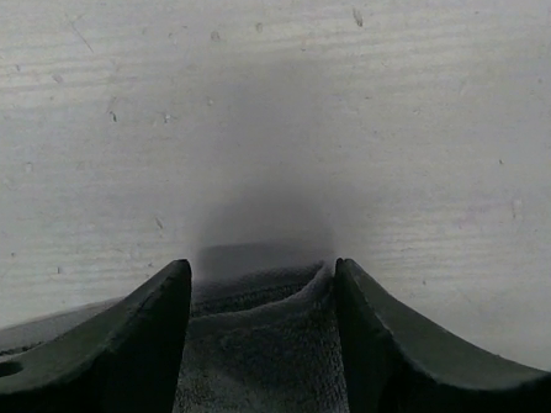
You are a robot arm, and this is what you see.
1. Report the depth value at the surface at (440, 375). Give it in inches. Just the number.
2.6
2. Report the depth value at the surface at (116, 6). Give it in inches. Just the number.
5.7
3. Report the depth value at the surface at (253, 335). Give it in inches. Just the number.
6.4
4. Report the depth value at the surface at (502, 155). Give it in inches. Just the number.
6.0
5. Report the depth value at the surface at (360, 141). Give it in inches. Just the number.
6.0
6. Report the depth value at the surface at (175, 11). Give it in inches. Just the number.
5.7
